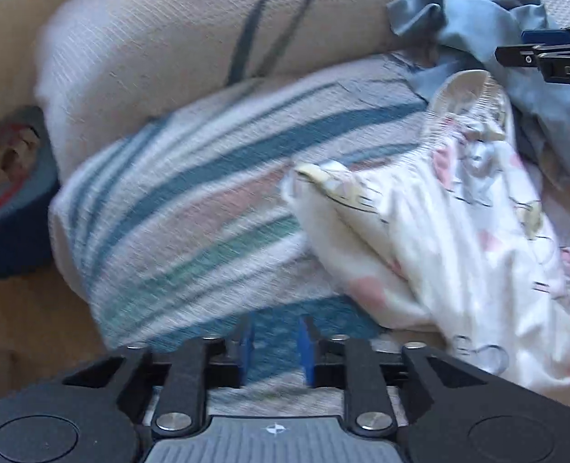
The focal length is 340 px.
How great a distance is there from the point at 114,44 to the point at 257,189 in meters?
0.218

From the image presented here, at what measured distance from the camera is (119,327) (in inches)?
8.13

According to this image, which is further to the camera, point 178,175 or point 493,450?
point 178,175

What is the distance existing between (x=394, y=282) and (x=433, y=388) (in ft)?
0.418

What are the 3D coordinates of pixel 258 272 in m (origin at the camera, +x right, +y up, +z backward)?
(-0.016, -0.024, -0.203)

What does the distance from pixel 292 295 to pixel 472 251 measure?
0.379ft

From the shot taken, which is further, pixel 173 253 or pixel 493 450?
pixel 173 253

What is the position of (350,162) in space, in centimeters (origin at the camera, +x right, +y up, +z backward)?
(5.2, 5.5, -26.6)

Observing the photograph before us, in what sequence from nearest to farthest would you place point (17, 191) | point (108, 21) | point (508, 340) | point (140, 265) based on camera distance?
point (508, 340), point (140, 265), point (108, 21), point (17, 191)

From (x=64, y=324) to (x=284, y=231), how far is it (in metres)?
0.563

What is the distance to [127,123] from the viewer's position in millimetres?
279

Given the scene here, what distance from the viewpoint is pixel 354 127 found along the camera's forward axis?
0.286 meters

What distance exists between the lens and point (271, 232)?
22.1 cm

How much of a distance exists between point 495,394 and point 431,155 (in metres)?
0.222

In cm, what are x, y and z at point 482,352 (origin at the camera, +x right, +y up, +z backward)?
(11.3, -6.7, -16.2)

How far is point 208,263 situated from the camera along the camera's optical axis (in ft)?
0.681

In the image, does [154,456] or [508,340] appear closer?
[154,456]

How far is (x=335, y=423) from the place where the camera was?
6.2cm

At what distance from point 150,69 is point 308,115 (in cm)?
15.4

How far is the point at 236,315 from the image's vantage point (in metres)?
0.193

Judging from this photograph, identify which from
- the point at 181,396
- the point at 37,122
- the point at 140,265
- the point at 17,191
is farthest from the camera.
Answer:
the point at 37,122

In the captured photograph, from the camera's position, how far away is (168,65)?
28.2cm

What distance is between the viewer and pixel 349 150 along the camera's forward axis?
27.2 centimetres
